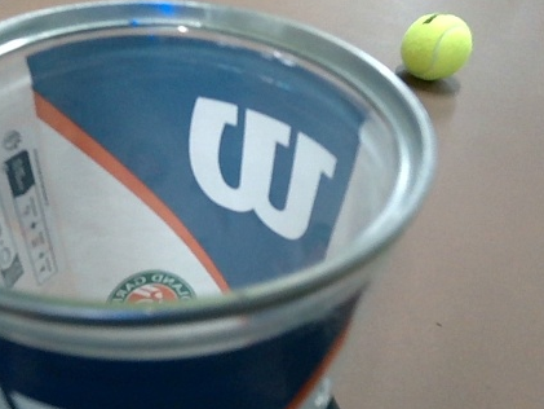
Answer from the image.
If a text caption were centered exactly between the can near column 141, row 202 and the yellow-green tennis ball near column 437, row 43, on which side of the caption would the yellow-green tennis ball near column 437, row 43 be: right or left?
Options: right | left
right
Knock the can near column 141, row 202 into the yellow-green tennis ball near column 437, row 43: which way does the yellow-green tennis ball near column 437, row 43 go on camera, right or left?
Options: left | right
right
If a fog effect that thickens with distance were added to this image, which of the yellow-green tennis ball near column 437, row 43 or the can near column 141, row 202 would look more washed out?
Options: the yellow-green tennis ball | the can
the yellow-green tennis ball
